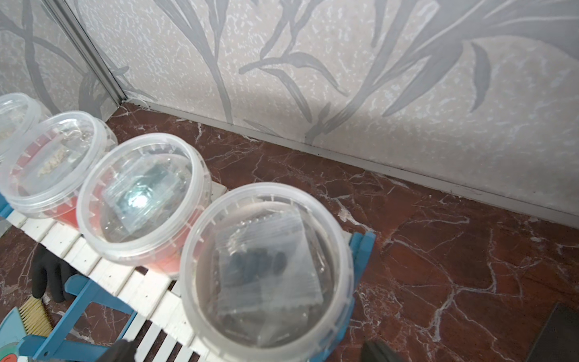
does the point at (189, 225) sit further than 59 mm away from the lens
(Y/N)
Y
How far into the scene is the point at (455, 220), counting from the camera?
481 mm
Work out how far the point at (193, 302) is from the camera's viewpoint.
98 mm
From the camera, how far is the point at (91, 222)?
121 mm
From the point at (91, 222), how far is the point at (455, 220)?
511 mm
Range to the point at (348, 33)?
418 mm
Given 540 mm, is the point at (424, 68) nearer the camera than that? (Y/N)
Y
